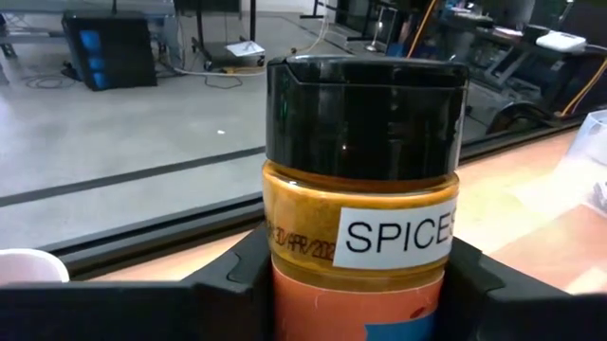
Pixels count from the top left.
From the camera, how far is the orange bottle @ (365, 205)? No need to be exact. Roughly 6cm from the viewpoint.
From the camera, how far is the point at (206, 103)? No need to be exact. Roughly 250cm from the viewpoint.
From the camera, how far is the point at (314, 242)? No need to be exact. Roughly 6cm from the viewpoint.
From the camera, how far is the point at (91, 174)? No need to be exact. Roughly 169cm from the viewpoint.
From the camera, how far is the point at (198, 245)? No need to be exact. Roughly 23cm from the viewpoint.
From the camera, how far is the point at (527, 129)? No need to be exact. Roughly 42cm from the viewpoint.
